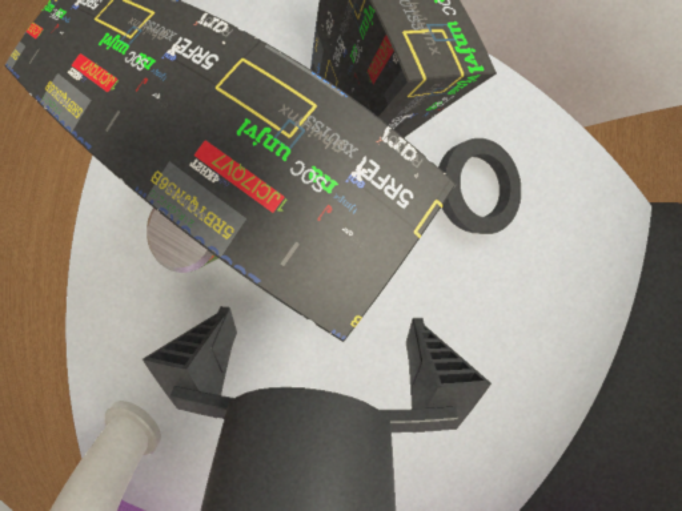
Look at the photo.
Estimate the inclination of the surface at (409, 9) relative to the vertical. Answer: around 90°
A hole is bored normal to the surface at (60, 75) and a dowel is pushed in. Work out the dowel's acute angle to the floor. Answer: around 90°
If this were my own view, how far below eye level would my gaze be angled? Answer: around 79°
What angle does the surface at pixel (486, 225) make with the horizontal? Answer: around 0°
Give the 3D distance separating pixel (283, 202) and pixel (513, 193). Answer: around 34.2 cm
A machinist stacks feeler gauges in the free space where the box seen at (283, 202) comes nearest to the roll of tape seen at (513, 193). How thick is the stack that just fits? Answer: around 11.8 cm
